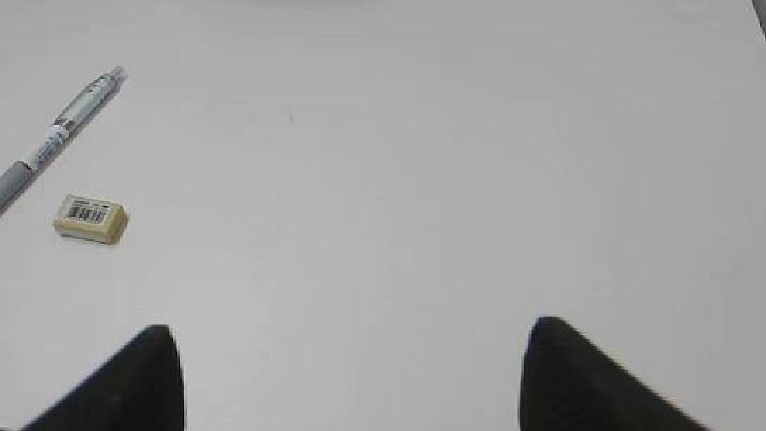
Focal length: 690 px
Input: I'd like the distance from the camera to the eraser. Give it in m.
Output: Looks like 0.383 m.
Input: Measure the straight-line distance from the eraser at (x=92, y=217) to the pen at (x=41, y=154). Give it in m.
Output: I get 0.064 m.
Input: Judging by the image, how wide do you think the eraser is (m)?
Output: Somewhere near 0.023 m.
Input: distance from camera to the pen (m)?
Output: Close to 0.413 m.
